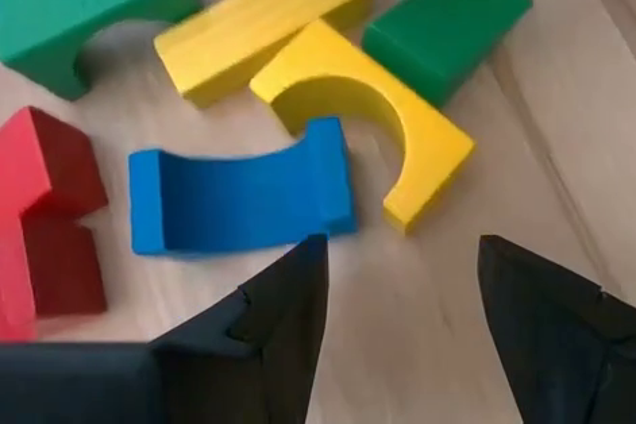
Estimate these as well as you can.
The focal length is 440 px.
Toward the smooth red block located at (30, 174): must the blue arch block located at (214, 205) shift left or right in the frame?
left

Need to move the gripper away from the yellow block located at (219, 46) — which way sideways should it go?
right

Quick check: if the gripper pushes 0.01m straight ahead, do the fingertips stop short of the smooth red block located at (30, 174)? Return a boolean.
true

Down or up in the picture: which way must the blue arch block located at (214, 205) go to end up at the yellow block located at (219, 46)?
up

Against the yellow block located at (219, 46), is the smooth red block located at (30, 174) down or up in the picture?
down

